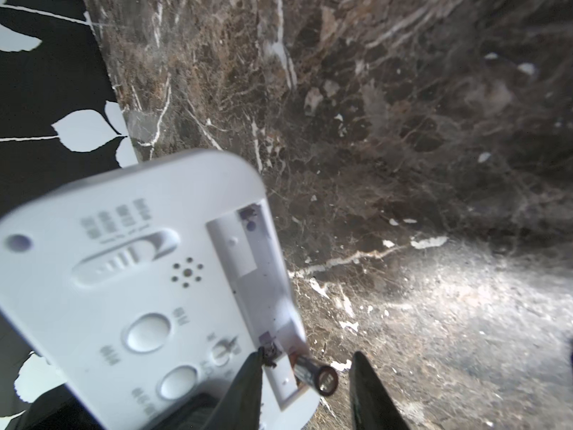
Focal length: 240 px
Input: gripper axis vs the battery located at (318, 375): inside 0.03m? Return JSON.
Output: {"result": true}
